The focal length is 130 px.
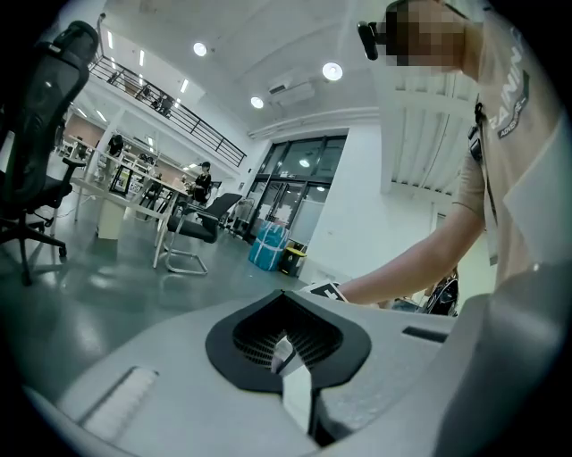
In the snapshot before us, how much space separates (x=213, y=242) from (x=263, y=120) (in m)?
6.667

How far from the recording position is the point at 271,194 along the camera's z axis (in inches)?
193.01

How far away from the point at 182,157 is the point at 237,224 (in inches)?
162.94

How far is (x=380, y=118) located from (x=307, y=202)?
292.2cm

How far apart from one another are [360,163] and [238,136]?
5655 mm

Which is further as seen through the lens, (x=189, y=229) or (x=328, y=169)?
(x=328, y=169)

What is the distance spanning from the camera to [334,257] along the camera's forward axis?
8.997ft

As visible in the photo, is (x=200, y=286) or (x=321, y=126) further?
(x=321, y=126)

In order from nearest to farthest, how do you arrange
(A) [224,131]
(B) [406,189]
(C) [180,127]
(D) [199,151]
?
(B) [406,189]
(C) [180,127]
(D) [199,151]
(A) [224,131]

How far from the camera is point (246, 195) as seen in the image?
5606mm

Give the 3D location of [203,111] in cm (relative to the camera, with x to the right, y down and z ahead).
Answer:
(-334.0, -473.9, 405.5)

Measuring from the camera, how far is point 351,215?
2.789 m

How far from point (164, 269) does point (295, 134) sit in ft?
18.602

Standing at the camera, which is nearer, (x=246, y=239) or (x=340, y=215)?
(x=340, y=215)

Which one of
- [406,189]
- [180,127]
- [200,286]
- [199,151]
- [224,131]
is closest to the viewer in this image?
[200,286]

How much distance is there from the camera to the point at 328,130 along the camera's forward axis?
154.49 inches

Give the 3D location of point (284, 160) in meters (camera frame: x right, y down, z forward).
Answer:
(0.014, -2.661, 5.163)

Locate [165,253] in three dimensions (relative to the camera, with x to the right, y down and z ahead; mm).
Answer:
(-1405, 339, 1281)

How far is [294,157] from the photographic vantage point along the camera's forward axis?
489.4cm

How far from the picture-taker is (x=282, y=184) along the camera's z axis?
4.630 m

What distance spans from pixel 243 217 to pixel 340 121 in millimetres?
4955

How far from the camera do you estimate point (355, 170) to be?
2997 millimetres

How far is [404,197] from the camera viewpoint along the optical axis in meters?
2.231
